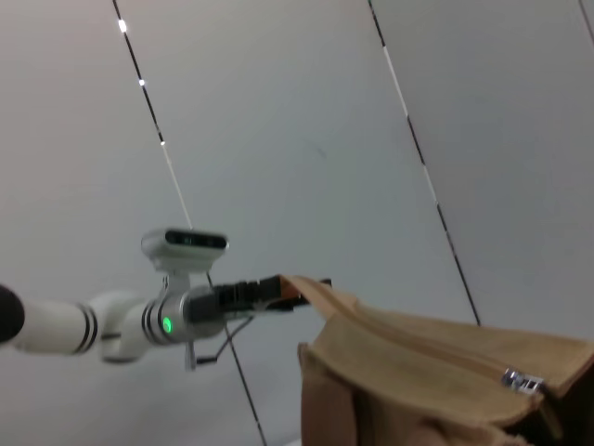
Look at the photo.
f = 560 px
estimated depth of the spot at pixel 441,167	90.7 cm.
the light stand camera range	No light stand visible.
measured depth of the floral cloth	Not in the image.
